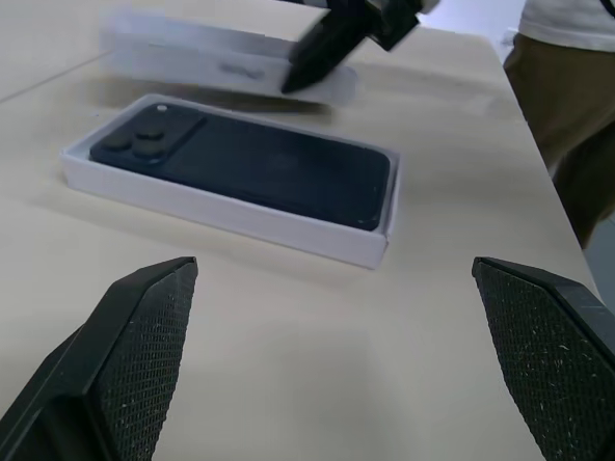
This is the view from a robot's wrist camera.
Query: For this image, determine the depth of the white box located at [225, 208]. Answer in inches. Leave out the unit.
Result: 7.7
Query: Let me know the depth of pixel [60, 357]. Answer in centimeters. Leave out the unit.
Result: 6.1
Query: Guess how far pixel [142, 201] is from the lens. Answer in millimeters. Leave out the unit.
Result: 209
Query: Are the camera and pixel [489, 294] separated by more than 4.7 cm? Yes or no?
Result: Yes
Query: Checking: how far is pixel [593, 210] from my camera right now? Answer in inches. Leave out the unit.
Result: 37.4
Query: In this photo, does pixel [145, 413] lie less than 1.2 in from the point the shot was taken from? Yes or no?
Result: No
